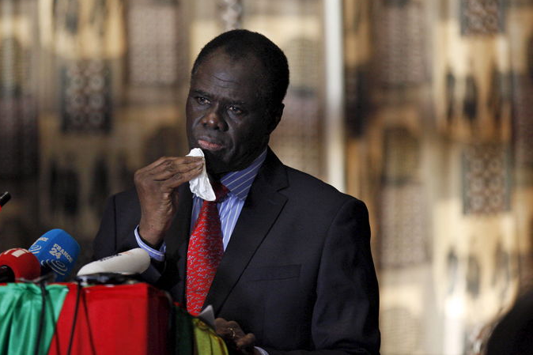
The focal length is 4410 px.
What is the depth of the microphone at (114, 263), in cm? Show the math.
Edges: (82, 267), (150, 265)
Real span across the view ~ 12.2 cm
Span in the image = sqrt((150 - 82)**2 + (267 - 265)**2) = 68 px
Distance = focal length * real span / span in the image = 4410 * 12.2 / 68 = 791.2 cm
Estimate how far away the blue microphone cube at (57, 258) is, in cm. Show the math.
Edges: (35, 240), (70, 275)
Real span across the view ~ 9.2 cm
Span in the image = sqrt((70 - 35)**2 + (275 - 240)**2) = 49 px
Distance = focal length * real span / span in the image = 4410 * 9.2 / 49 = 828.0 cm
